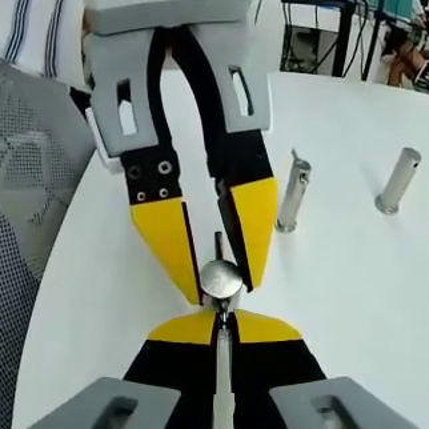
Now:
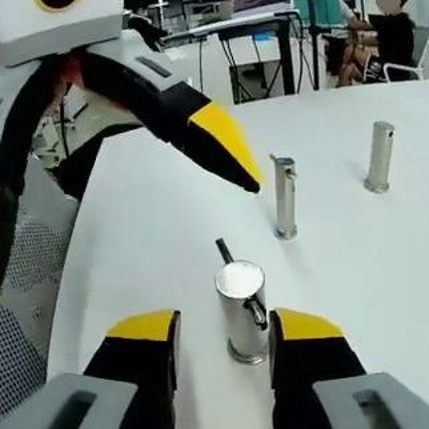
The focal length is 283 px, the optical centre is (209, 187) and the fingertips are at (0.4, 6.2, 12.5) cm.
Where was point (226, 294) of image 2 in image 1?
[204, 288]
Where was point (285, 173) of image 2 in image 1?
[299, 177]
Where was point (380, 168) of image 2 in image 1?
[394, 192]
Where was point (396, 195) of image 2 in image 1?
[401, 221]
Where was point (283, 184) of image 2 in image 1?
[294, 185]
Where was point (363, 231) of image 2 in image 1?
[356, 248]
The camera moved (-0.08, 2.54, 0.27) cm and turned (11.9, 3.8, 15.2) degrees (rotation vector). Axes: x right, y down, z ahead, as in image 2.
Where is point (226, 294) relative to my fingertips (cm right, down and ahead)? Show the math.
In image 1: (204, 288)
Lens distortion: small
With the camera's turn undone = (204, 288) rotated by (-11.9, -3.8, -15.2) degrees = (222, 360)
Shift in y = 360 - 294 = 66 px
Pixels from centre = 360 - 187 = 173 px
Depth = (focal length · move down - pixels from centre · move ahead) / shift = (283 · 2.54 - 173 · 0.27) / 66 = (718.82 - 46.71) / 66 = 672.11 / 66 = 10.2 cm
Right of the camera = (x - centre x) · depth / focal length = (226 - 209) · 10.2 / 283 = 0.6 cm
Down from the camera = (y - centre y) · depth / focal length = (294 - 187) · 10.2 / 283 = 3.9 cm
From the fingertips = (right, down, depth) - fingertips = (0.6, 3.9, 10.2) - (0.4, 6.2, 12.5) = (0.2, -2.3, -2.3) cm
If I closed now, would that point be between the fingertips? no
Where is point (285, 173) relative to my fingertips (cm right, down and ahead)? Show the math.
In image 1: (299, 177)
Lens distortion: small
With the camera's turn undone = (299, 177) rotated by (-11.9, -3.8, -15.2) degrees = (281, 215)
Shift in y = 215 - 173 = 42 px
Pixels from centre = 215 - 187 = 28 px
Depth = (focal length · move down - pixels from centre · move ahead) / shift = (283 · 2.54 - 28 · 0.27) / 42 = (718.82 - 7.56) / 42 = 711.26 / 42 = 16.9 cm
Right of the camera = (x - centre x) · depth / focal length = (285 - 209) · 16.9 / 283 = 4.5 cm
Down from the camera = (y - centre y) · depth / focal length = (173 - 187) · 16.9 / 283 = -0.8 cm
From the fingertips = (right, down, depth) - fingertips = (4.5, -0.8, 16.9) - (0.4, 6.2, 12.5) = (4.1, -7.0, 4.4) cm
If I closed now, would that point be between the fingertips? no
